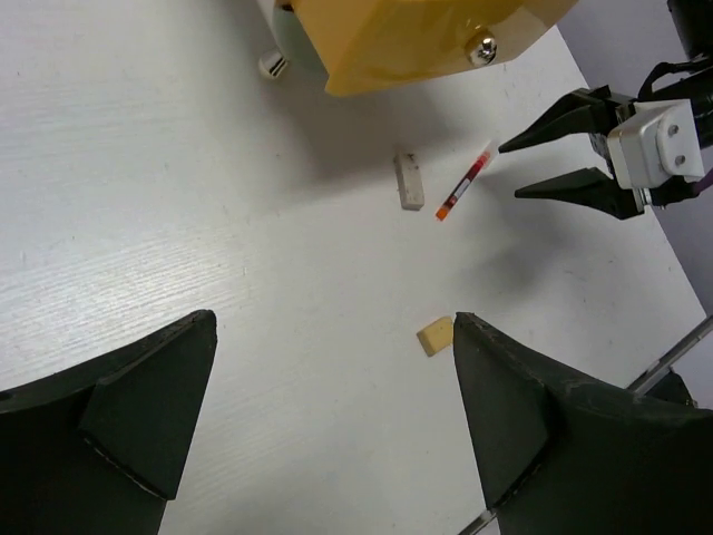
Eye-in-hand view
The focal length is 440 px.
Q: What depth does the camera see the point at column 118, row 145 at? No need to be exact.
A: 0.32 meters
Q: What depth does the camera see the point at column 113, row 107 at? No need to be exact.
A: 0.32 meters
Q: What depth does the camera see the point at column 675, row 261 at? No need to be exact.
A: 0.60 meters
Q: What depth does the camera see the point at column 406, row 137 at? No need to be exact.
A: 0.44 meters
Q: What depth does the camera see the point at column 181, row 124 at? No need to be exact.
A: 0.34 meters
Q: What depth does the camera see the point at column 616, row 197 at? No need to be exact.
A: 0.34 meters
